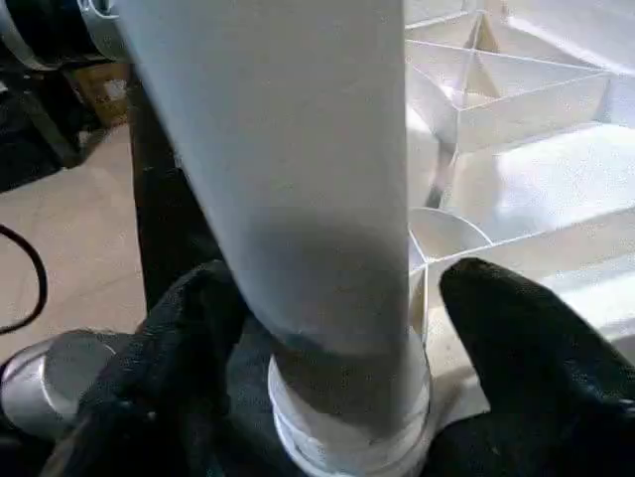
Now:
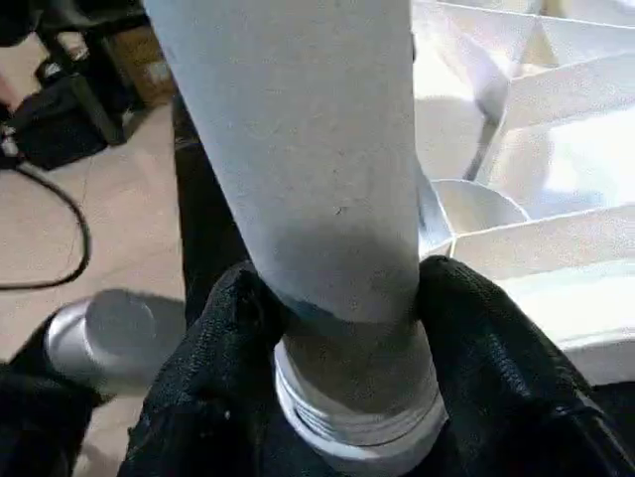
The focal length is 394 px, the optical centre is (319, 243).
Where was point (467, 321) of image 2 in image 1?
on the gripper
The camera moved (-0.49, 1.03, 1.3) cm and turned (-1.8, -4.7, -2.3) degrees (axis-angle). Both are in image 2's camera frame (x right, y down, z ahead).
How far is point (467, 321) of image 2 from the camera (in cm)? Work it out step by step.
In image 1: it moves with the camera, so can't triangulate
Estimated depth ≈ 7.9 cm
